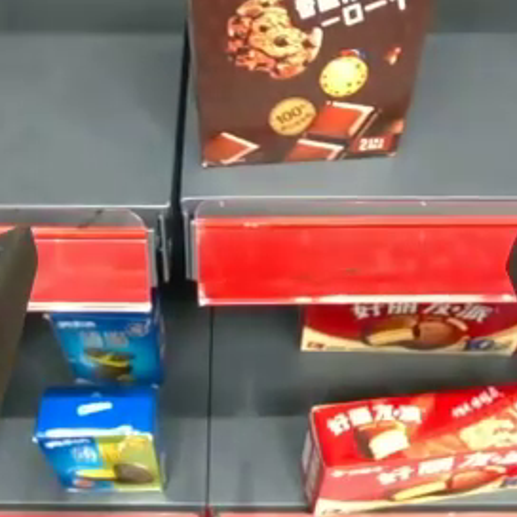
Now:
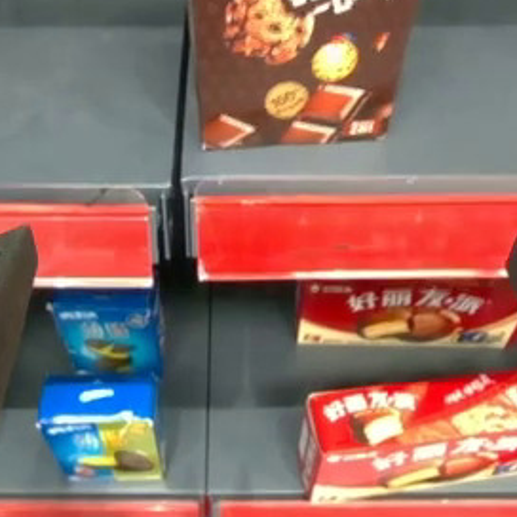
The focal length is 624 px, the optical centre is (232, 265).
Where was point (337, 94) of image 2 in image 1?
[346, 110]
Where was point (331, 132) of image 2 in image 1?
[339, 148]
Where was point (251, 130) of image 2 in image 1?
[255, 146]
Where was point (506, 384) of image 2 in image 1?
[515, 397]
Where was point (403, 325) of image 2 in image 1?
[409, 333]
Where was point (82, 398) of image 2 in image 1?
[80, 411]
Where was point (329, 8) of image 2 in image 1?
[339, 20]
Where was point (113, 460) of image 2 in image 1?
[111, 473]
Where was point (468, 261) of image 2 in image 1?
[475, 285]
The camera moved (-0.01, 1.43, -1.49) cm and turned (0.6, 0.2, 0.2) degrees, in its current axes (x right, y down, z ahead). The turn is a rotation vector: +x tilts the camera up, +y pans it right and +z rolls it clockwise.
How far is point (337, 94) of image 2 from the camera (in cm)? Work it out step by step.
Same point in image 1: (346, 110)
Lens distortion: small
Corrected for the turn = (346, 110) rotated by (-0.6, -0.2, -0.2) degrees = (343, 117)
Parallax in y = 117 - 94 = 23 px
Pixels from centre = 117 - 265 = -148 px
Depth = (focal length * move down - pixels from centre * move ahead) / parallax = (624 * 1.43 - (-148) * (-1.49)) / 23 = (892.32 - 220.52) / 23 = 671.8 / 23 = 29.2 cm
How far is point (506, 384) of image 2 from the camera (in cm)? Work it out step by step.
Same point in image 1: (515, 397)
Lens distortion: small
Corrected for the turn = (515, 397) rotated by (-0.6, -0.2, -0.2) degrees = (513, 403)
Parallax in y = 403 - 384 = 19 px
Pixels from centre = 403 - 265 = 138 px
Depth = (focal length * move down - pixels from centre * move ahead) / parallax = (624 * 1.43 - 138 * (-1.49)) / 19 = (892.32 - (-205.62)) / 19 = 1097.94 / 19 = 57.8 cm
